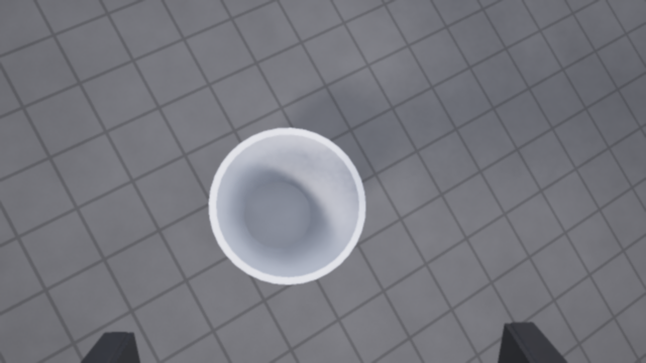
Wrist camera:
distance from pixel <17, 218> to the cup located at <287, 206> is roughly 168mm
Between pixel <219, 347> and pixel <623, 350>, the one more in the foreground is pixel <219, 347>.
The distance of pixel <504, 204> from pixel <623, 350> is about 145mm.
